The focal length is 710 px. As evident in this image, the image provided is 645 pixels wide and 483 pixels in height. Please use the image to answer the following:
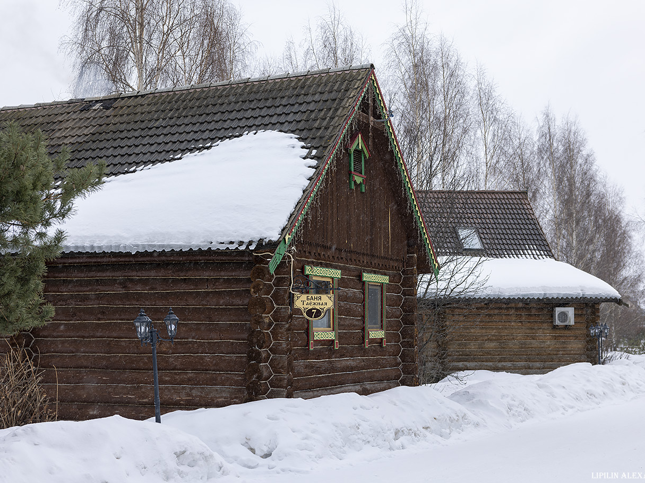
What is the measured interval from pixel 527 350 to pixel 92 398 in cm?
1365

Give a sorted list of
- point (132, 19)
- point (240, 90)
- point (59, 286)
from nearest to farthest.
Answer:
point (59, 286), point (240, 90), point (132, 19)

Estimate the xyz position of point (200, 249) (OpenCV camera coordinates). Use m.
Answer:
(-1.74, 0.12, 10.07)

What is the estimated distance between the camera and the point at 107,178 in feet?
41.3

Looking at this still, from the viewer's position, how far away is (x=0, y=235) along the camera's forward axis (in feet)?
22.4

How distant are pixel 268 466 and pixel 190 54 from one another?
18440mm

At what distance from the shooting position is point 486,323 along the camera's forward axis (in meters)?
20.8

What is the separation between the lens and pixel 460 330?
2064 centimetres

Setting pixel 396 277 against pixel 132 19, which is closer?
pixel 396 277

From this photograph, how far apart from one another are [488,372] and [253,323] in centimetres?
1192

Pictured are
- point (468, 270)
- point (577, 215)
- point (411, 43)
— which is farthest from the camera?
point (577, 215)

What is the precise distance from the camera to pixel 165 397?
35.2ft

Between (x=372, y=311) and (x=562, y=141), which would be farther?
(x=562, y=141)

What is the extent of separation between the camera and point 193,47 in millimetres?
23691

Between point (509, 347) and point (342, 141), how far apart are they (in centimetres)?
1105

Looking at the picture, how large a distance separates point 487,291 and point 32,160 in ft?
50.7

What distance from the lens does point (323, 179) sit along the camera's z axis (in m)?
11.1

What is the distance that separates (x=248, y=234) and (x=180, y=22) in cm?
1528

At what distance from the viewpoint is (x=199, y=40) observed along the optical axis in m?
23.7

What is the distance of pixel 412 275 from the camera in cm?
1475

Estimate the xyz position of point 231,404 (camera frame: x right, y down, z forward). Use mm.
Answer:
(-1344, 2413, 10441)

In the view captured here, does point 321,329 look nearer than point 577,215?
Yes

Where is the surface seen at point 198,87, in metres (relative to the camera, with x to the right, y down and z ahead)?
(-2.49, -3.11, 14.17)
